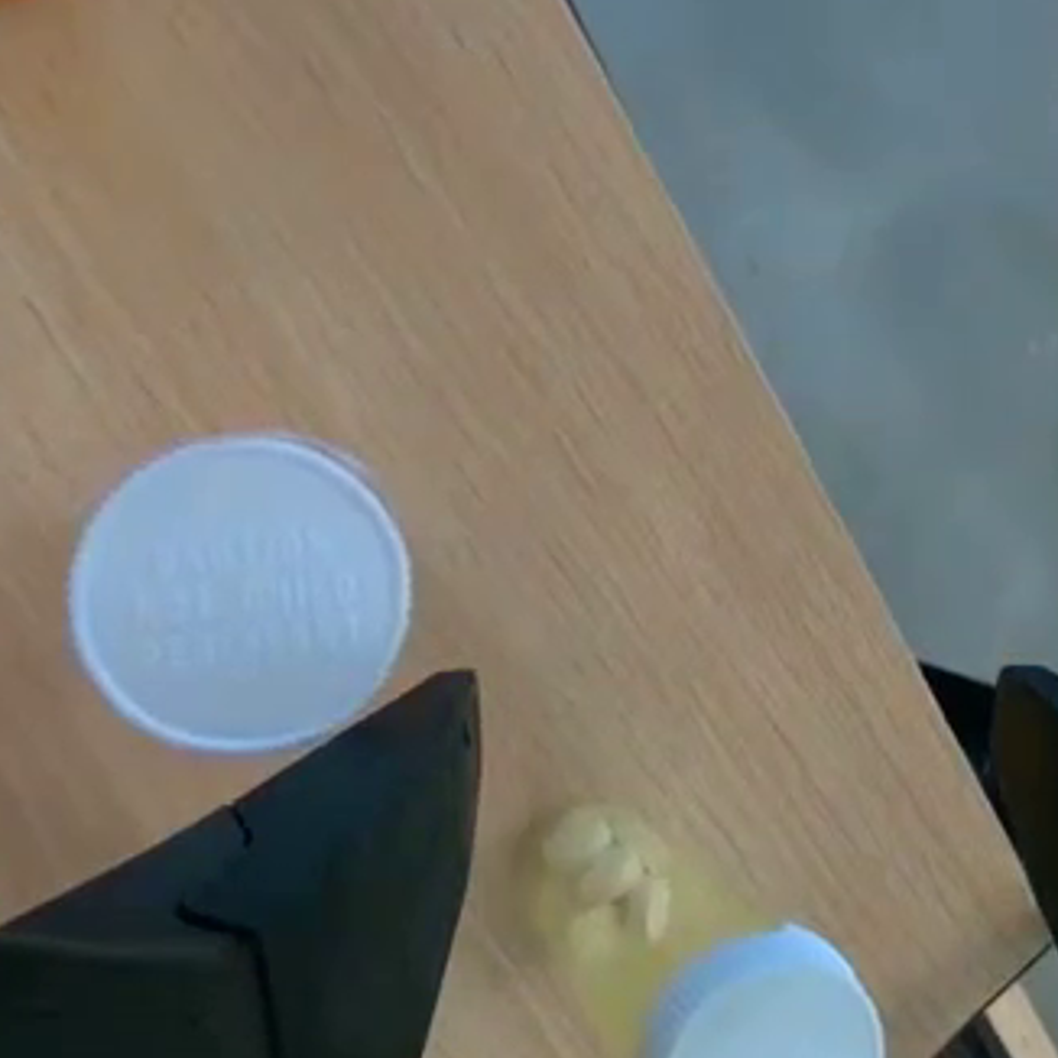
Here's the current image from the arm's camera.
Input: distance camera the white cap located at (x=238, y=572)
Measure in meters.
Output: Its depth is about 0.08 meters.
